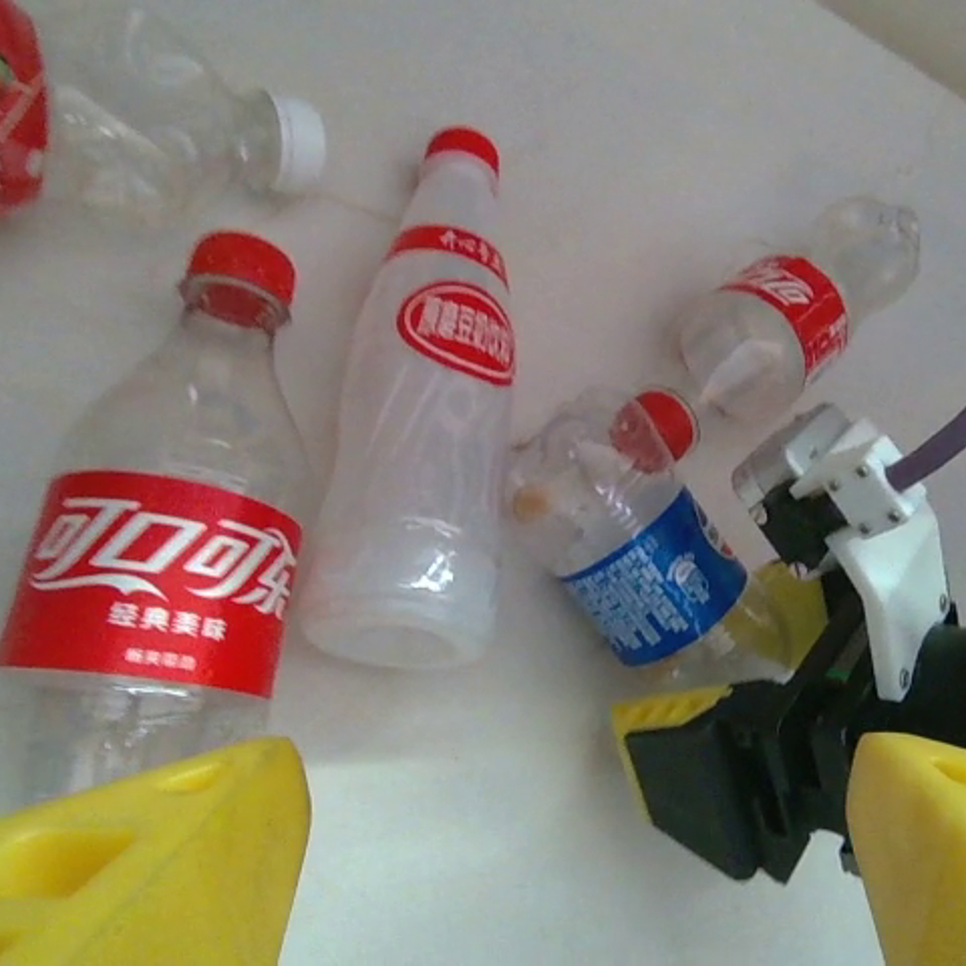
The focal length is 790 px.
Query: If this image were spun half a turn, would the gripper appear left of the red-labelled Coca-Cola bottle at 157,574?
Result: yes
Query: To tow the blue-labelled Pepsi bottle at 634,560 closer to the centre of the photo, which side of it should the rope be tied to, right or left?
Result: left
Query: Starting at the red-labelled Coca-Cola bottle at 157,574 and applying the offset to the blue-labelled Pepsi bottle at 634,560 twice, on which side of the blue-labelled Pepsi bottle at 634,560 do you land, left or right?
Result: right
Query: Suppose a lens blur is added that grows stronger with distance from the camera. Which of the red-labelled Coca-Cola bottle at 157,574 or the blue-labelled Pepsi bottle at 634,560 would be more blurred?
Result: the blue-labelled Pepsi bottle
